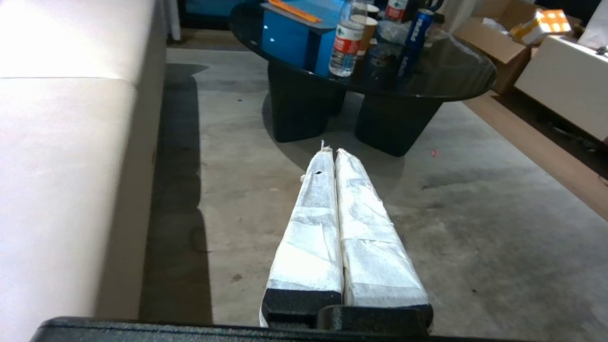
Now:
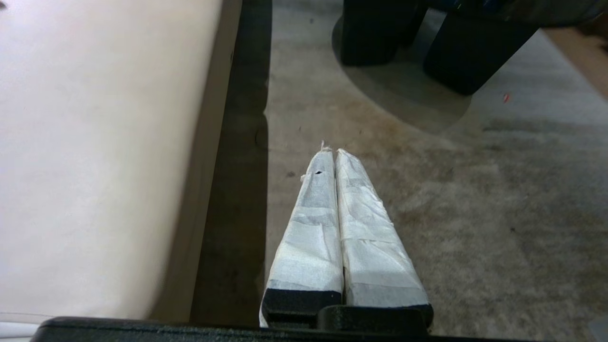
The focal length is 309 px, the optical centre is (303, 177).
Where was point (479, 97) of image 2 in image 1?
[410, 156]
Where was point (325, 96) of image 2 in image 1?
[263, 177]
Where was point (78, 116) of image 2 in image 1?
out of view
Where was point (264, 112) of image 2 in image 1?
[198, 206]
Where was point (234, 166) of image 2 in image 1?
[169, 280]
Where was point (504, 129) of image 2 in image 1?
[440, 184]
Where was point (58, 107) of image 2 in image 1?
out of view
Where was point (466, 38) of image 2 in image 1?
[389, 107]
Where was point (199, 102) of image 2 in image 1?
[100, 258]
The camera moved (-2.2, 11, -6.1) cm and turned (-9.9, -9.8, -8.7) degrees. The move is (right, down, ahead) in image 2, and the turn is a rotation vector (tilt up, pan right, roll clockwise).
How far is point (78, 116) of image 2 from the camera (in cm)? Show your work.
Match in image 1: out of view, so can't triangulate
Estimated depth ≈ 39.2 cm
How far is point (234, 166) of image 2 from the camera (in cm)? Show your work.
Match in image 1: (169, 280)
Lens distortion: small
With the camera's turn undone = (169, 280) rotated by (9.9, 9.8, 8.7) degrees = (223, 204)
Parallax in y = 204 - 166 = 38 px
Pixels from centre = 204 - 177 = 27 px
Depth = (focal length · move down - pixels from centre · move ahead) / parallax = (309 · 11 - 27 · (-6.1)) / 38 = (3399 - (-164.7)) / 38 = 3563.7 / 38 = 93.8 cm
